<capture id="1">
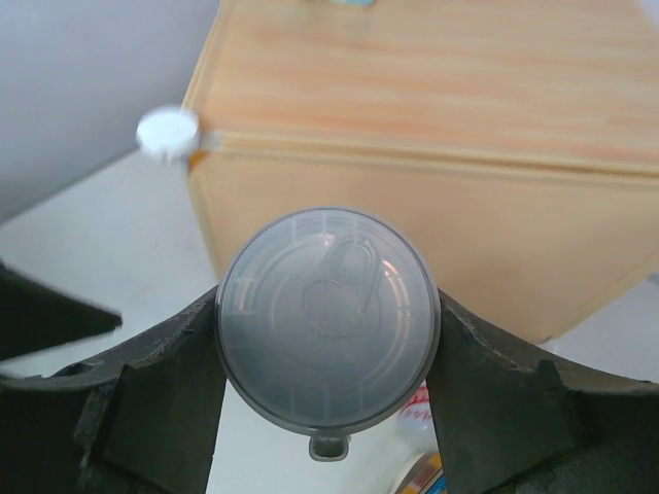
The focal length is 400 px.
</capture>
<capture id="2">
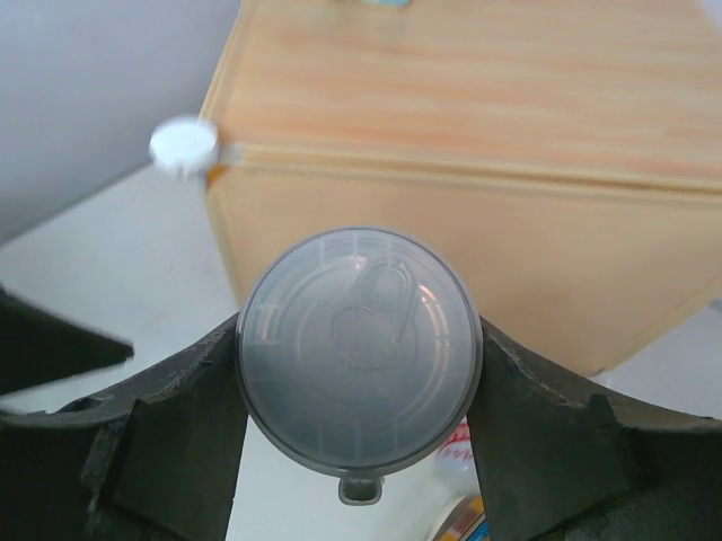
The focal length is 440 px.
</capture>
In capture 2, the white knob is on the left.
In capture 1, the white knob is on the left.
